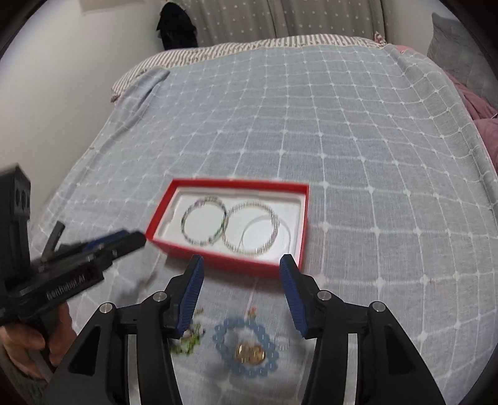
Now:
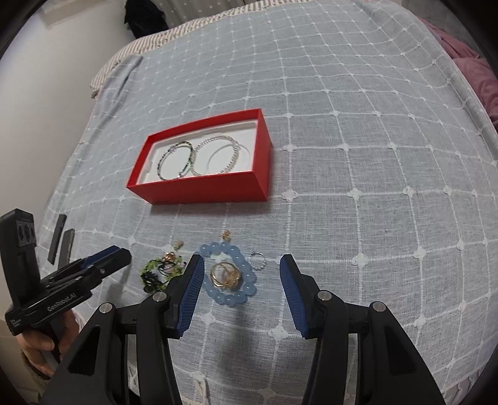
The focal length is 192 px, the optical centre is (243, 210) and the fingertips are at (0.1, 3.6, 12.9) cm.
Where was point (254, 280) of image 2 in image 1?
[276, 358]
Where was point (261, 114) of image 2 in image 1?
[307, 190]
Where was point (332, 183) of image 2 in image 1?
[361, 272]
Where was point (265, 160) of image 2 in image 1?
[303, 242]
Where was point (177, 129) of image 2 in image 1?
[208, 181]
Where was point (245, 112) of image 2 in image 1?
[291, 185]
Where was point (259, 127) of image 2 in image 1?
[305, 209]
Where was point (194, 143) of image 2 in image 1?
[228, 204]
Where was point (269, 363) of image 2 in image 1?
out of view
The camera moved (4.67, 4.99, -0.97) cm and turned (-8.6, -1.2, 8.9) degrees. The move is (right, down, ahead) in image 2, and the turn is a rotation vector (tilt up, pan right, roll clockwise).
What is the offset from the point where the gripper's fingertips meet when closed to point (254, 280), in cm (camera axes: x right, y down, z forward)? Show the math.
Match in image 1: (276, 358)
Lens distortion: too large to triangulate
Depth ≈ 17.5 cm
Right of the camera ≈ 1.0 cm
Down from the camera ≈ 6.7 cm
From the fingertips = (right, down, depth) − fingertips = (1.0, 6.7, 17.5) − (0.1, 3.6, 12.9) = (0.9, 3.1, 4.6) cm
Would the fingertips close on that exact spot? no
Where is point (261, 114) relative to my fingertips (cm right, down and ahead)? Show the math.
Match in image 1: (307, 190)
Lens distortion: small
Corrected for the turn = (307, 190) rotated by (8.6, 1.2, -8.9) degrees = (307, 150)
Disparity in x = 307 − 261 = 46 px
Pixels from centre = 307 − 243 = 64 px
Depth = (focal length × move right − pixels from centre × move ahead) ÷ disparity = (192 × 4.67 − 64 × (-0.97)) ÷ 46 = (896.64 − (-62.08)) ÷ 46 = 958.72 ÷ 46 = 20.8 cm
Right of the camera ≈ 2.2 cm
Down from the camera ≈ -11.4 cm
From the fingertips = (right, down, depth) − fingertips = (2.2, -11.4, 20.8) − (0.1, 3.6, 12.9) = (2.1, -15.0, 7.9) cm
Would the fingertips close on that exact spot? no
